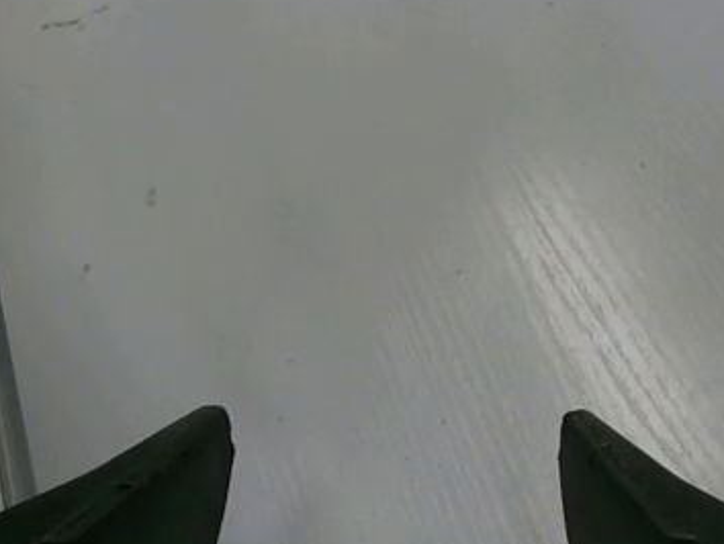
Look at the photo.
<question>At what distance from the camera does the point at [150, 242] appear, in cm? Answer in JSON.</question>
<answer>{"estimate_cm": 34.0}</answer>
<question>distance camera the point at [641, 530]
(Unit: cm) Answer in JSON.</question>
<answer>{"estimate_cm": 8.8}</answer>
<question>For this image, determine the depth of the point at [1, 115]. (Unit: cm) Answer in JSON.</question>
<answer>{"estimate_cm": 40.8}</answer>
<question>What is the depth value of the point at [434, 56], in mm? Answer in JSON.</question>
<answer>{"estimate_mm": 316}</answer>
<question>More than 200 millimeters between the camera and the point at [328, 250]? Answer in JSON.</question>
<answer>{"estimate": true}</answer>
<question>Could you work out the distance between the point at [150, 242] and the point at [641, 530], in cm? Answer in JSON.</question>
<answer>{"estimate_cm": 28.1}</answer>
